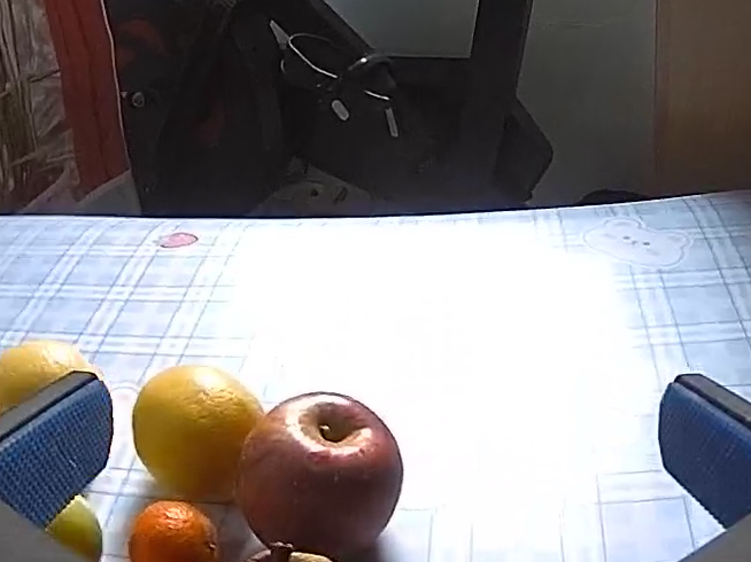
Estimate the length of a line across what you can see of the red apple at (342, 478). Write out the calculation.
Real size ≈ 5.9 cm
Edges: (241, 455), (400, 491)
Apparent size = sqrt((400 - 241)^2 + (491 - 455)^2) = 163 px
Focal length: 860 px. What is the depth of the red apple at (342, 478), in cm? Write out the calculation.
Depth = focal length * real size / apparent size = 860 * 5.9 / 163 = 31.1 cm
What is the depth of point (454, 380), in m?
0.41
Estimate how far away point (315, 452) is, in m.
0.29
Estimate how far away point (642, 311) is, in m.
0.43
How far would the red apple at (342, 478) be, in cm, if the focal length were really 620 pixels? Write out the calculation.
Depth = focal length * real size / apparent size = 620 * 5.9 / 163 = 22.4 cm
